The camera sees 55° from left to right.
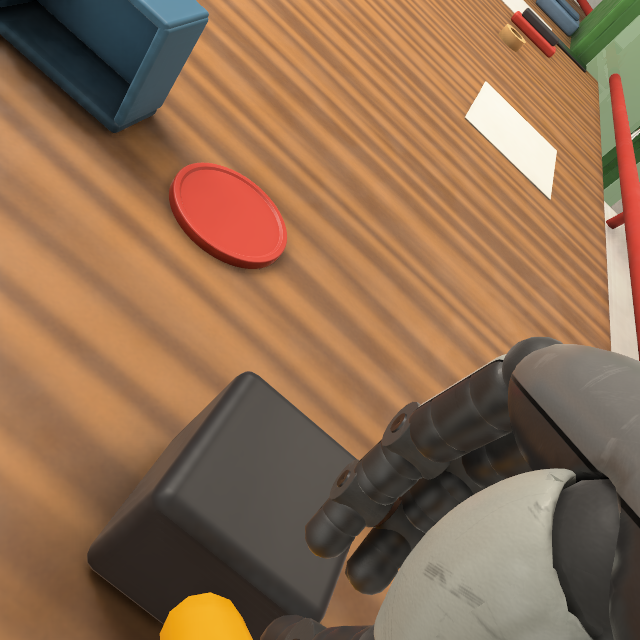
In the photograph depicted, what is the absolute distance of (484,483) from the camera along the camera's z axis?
0.15m

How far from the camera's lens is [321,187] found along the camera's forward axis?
2.031 feet

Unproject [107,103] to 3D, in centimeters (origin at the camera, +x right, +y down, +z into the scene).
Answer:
(-16.6, -16.9, 47.9)

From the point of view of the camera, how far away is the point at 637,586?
0.197ft

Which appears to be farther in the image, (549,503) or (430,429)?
(430,429)

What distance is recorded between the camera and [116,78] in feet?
1.65

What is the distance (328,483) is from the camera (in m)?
0.29

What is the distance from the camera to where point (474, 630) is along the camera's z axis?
73mm

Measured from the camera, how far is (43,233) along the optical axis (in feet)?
1.27

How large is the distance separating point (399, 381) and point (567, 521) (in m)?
0.45

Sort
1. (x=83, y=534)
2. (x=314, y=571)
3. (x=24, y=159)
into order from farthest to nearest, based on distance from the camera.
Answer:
(x=24, y=159), (x=83, y=534), (x=314, y=571)

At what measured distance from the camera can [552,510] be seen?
0.07 meters

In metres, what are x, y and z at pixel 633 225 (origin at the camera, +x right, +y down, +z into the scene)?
(0.554, -0.167, 1.086)

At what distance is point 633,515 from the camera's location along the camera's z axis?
2.56 inches

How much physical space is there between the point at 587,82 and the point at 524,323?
1.55 metres

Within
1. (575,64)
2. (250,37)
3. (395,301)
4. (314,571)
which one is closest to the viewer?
(314,571)

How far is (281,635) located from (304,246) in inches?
17.32

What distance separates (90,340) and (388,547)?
26.4cm

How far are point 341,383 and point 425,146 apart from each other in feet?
1.59

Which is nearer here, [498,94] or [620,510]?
[620,510]

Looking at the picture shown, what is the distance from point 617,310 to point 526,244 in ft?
1.29

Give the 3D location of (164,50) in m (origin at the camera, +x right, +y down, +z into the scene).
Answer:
(-0.110, -0.190, 0.433)

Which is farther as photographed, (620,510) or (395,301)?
(395,301)
